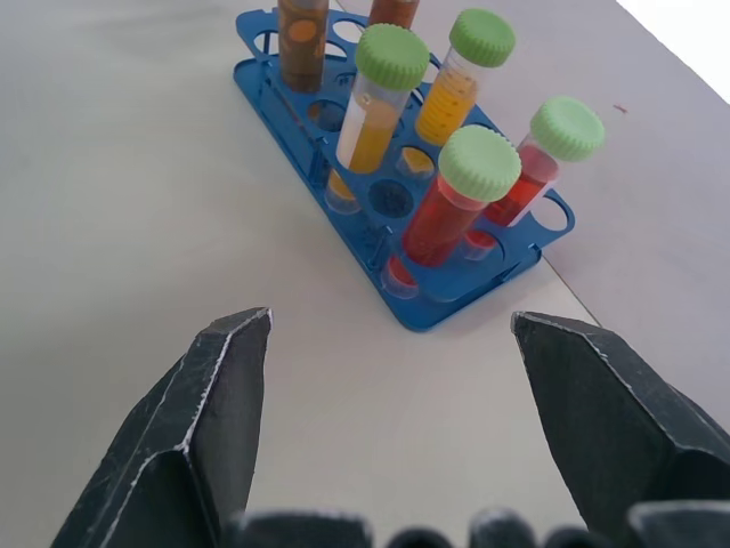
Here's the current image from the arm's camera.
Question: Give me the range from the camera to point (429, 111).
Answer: 0.270 m.

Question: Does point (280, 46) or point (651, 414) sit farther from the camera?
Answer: Point (280, 46).

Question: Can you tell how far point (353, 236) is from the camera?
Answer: 0.290 m.

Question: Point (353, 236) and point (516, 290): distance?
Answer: 0.121 m.

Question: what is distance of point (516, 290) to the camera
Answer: 0.313 m.

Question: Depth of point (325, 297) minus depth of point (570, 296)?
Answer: -0.046 m.

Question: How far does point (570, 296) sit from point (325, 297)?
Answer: 0.180 m.

